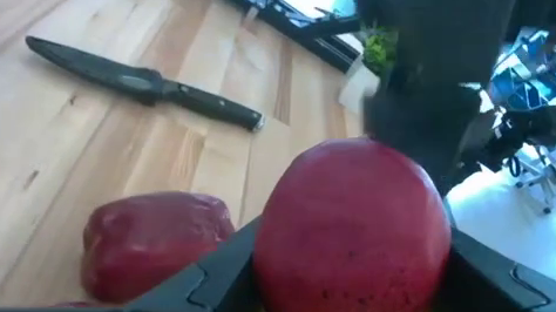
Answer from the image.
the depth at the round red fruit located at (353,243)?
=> 7cm
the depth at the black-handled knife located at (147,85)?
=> 33cm
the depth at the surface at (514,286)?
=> 6cm
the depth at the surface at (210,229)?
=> 22cm
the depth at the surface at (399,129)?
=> 15cm
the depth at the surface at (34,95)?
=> 28cm
